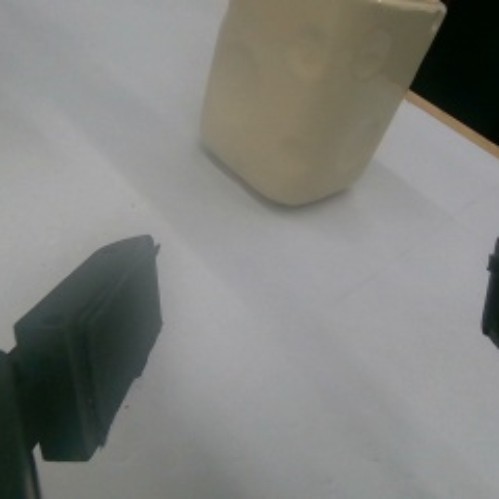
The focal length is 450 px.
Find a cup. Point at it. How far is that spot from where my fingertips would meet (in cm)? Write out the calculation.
Where the fingertips would meet: at (321, 283), depth ≈ 11.2 cm
Cup: at (314, 94), depth ≈ 19.2 cm
Ahead = object depth - fingertip depth = 19.2 - 11.2 = 8.0 cm
Right of the fingertips ≈ 0.4 cm
Down from the fingertips ≈ -7.5 cm
Distance = √(ahead² + right² + down²) = √(8.0² + 0.4² + (-7.5)²) = 11.0 cm
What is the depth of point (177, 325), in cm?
16.7
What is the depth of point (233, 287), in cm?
18.9
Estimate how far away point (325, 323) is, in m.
0.192
